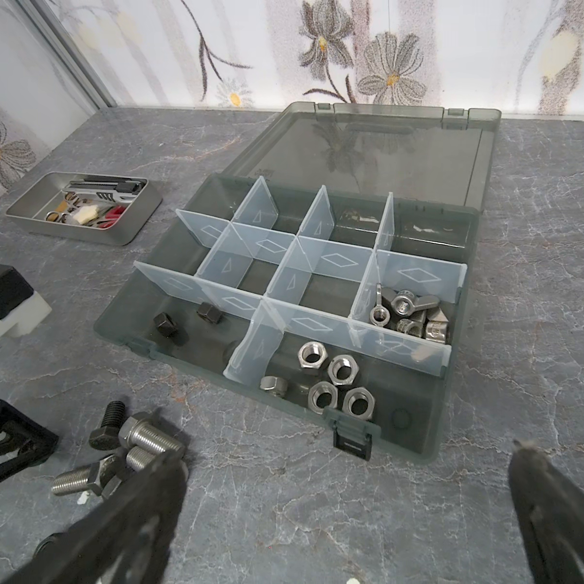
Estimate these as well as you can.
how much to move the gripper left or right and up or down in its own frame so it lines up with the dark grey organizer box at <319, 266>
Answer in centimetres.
Left: 2.3 centimetres, then down: 4.2 centimetres
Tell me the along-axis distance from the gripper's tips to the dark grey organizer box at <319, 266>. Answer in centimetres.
Approx. 23.3 centimetres
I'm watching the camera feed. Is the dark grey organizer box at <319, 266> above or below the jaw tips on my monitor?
Above
